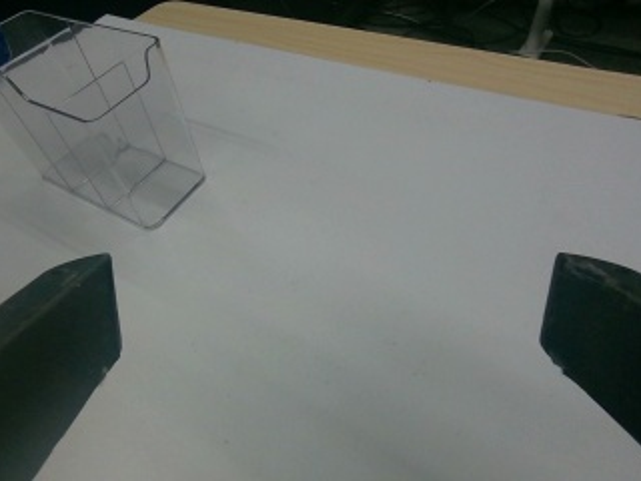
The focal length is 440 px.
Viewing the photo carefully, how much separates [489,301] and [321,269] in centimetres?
8.9

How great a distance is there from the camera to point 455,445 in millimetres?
186

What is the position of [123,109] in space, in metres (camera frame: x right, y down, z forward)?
(-0.104, -0.069, 0.221)

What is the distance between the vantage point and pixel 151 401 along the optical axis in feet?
0.672

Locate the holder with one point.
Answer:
(89, 115)

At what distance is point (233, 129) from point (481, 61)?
0.767 feet

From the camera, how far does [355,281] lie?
241 mm

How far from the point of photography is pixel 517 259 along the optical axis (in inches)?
9.56

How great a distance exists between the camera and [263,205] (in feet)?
0.926

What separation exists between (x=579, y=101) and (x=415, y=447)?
30.5cm

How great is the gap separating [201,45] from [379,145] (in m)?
0.240

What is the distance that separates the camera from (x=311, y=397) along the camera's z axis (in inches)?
7.97

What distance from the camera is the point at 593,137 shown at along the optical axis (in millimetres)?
298

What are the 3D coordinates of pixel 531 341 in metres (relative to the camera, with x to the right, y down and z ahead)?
(0.099, 0.048, 0.213)

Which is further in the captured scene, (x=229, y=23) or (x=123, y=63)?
(x=229, y=23)

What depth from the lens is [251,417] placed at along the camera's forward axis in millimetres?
198
